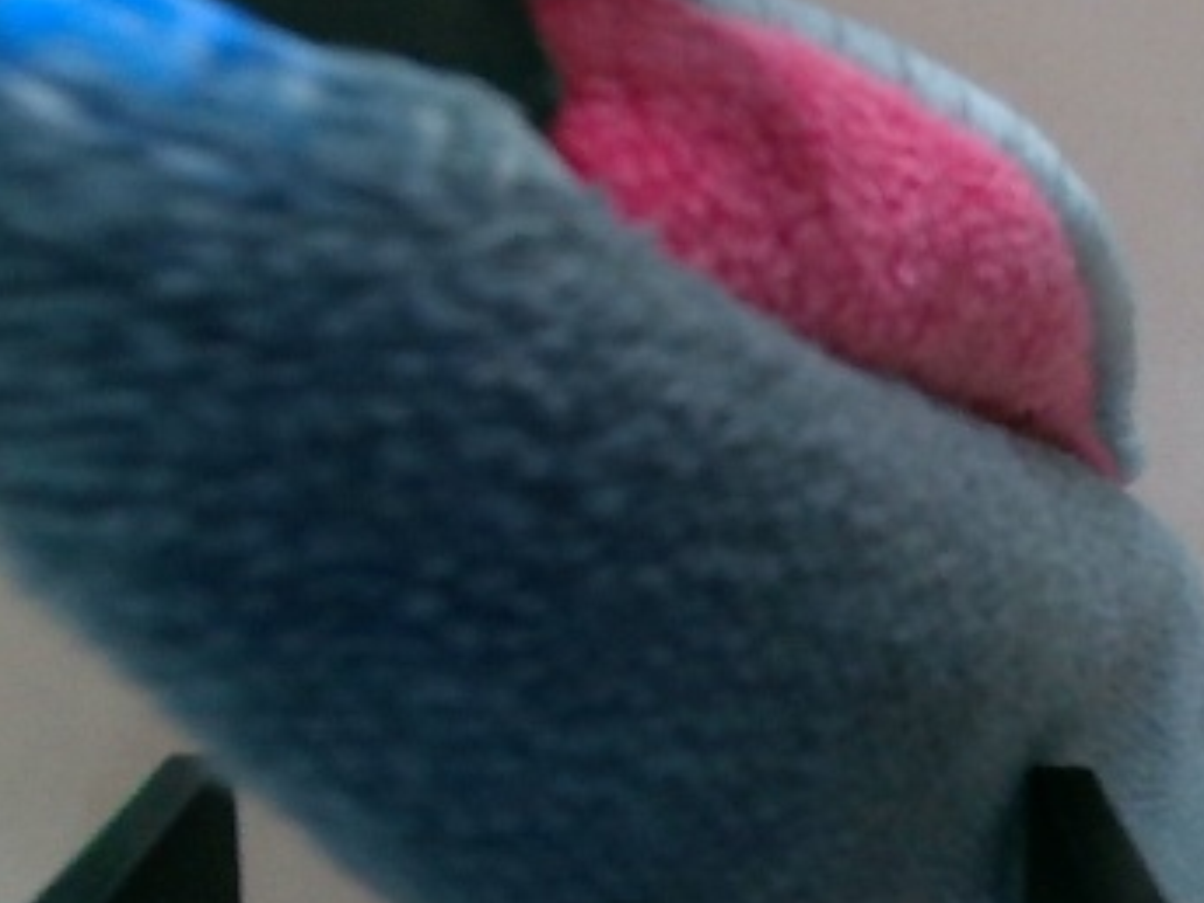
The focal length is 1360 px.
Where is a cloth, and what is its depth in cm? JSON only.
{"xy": [659, 638], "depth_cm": 10.6}
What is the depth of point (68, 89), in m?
0.080
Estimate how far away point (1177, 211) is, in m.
0.541
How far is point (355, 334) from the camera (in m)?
0.088
